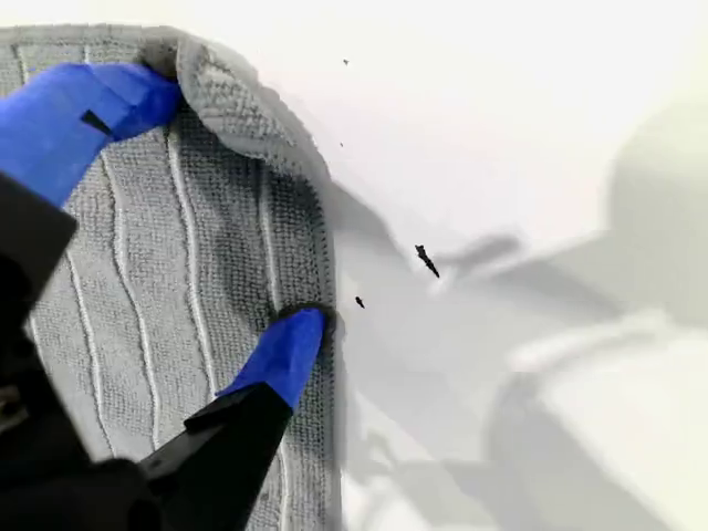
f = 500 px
farther-by the spot at (248, 181) vs the spot at (583, 73) ... 5 cm.
